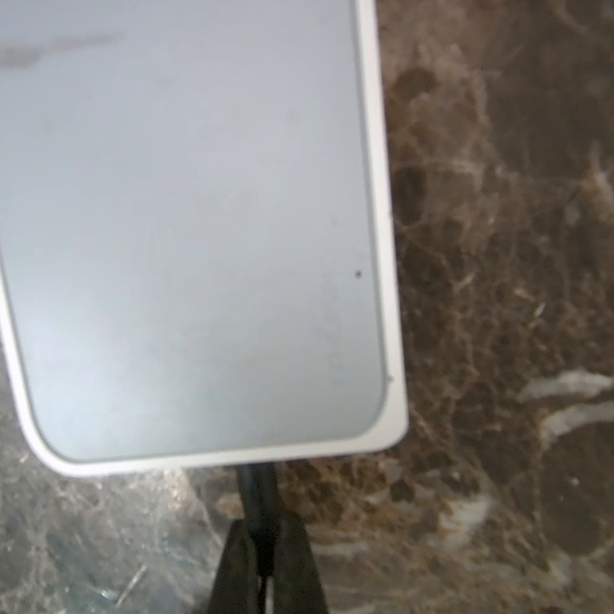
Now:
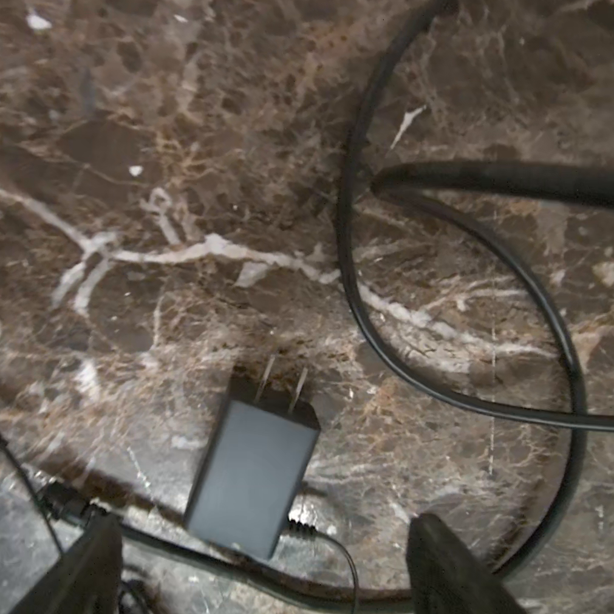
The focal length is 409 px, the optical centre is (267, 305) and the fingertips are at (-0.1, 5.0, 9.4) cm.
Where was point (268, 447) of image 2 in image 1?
out of view
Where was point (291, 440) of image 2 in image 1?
out of view
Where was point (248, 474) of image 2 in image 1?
out of view
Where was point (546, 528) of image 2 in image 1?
out of view
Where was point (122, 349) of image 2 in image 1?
[544, 526]
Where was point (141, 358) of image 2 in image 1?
[555, 557]
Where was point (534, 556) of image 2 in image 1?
out of view
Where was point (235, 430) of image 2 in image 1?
out of view
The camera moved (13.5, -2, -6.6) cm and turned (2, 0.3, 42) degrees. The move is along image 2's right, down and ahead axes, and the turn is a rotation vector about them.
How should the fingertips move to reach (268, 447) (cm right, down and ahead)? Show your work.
In image 1: out of view, so can't triangulate
Depth ≈ 13.9 cm
Right of the camera ≈ 0.0 cm
Down from the camera ≈ 4.5 cm
From the fingertips = (right, down, depth) - fingertips = (0.0, 4.5, 13.9) - (-0.1, 5.0, 9.4) = (0.1, -0.5, 4.5) cm
Would the fingertips close on that exact spot? no
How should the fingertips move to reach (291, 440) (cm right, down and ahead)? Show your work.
In image 1: out of view, so can't triangulate
Depth ≈ 13.9 cm
Right of the camera ≈ 0.8 cm
Down from the camera ≈ 4.3 cm
From the fingertips = (right, down, depth) - fingertips = (0.8, 4.3, 13.9) - (-0.1, 5.0, 9.4) = (0.9, -0.7, 4.5) cm
Would the fingertips close on that exact spot? no
